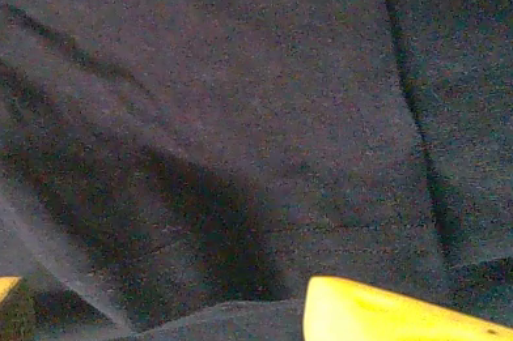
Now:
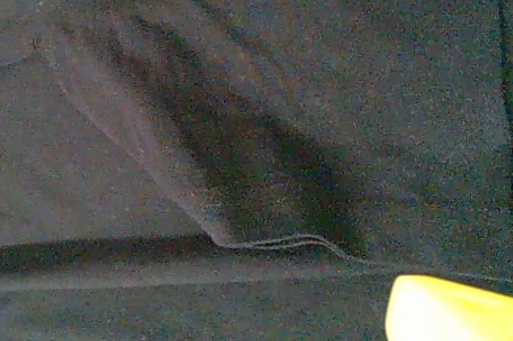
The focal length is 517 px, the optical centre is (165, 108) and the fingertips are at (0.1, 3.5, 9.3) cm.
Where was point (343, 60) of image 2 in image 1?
[217, 72]
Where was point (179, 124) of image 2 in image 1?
[43, 193]
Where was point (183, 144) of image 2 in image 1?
[55, 219]
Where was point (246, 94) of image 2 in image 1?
[116, 131]
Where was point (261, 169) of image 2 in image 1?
[150, 226]
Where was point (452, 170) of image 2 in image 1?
[362, 183]
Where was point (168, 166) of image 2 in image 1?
[45, 249]
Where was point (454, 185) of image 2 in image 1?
[368, 201]
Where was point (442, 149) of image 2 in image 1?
[348, 160]
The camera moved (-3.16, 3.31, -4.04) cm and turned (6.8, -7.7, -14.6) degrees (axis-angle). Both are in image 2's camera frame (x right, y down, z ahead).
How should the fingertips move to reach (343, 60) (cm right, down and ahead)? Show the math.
In image 1: (217, 72)
Lens distortion: small
Corrected for the turn = (217, 72) rotated by (-6.8, 7.7, 14.6) degrees = (288, 156)
Disparity in y = 156 − 60 = 96 px
Pixels from centre = 156 − 108 = 48 px
Depth = (focal length × move down − pixels from centre × move ahead) ÷ disparity = (517 × 3.31 − 48 × (-4.04)) ÷ 96 = (1711.27 − (-193.92)) ÷ 96 = 1905.19 ÷ 96 = 19.8 cm
Right of the camera = (x − centre x) × depth ÷ focal length = (343 − 165) × 19.8 ÷ 517 = 6.8 cm
Down from the camera = (y − centre y) × depth ÷ focal length = (60 − 108) × 19.8 ÷ 517 = -1.8 cm
From the fingertips = (right, down, depth) − fingertips = (6.8, -1.8, 19.8) − (0.1, 3.5, 9.3) = (6.7, -5.3, 10.5) cm
Between the fingers? no
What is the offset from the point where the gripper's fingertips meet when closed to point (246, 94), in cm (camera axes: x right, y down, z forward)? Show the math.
In image 1: (116, 131)
Lens distortion: small
Corrected for the turn = (116, 131) rotated by (-6.8, 7.7, 14.6) degrees = (173, 188)
Disparity in y = 188 − 94 = 94 px
Pixels from centre = 188 − 108 = 80 px
Depth = (focal length × move down − pixels from centre × move ahead) ÷ disparity = (517 × 3.31 − 80 × (-4.04)) ÷ 94 = (1711.27 − (-323.2)) ÷ 94 = 2034.47 ÷ 94 = 21.6 cm
Right of the camera = (x − centre x) × depth ÷ focal length = (246 − 165) × 21.6 ÷ 517 = 3.4 cm
Down from the camera = (y − centre y) × depth ÷ focal length = (94 − 108) × 21.6 ÷ 517 = -0.6 cm
From the fingertips = (right, down, depth) − fingertips = (3.4, -0.6, 21.6) − (0.1, 3.5, 9.3) = (3.3, -4.1, 12.3) cm
Between the fingers? no
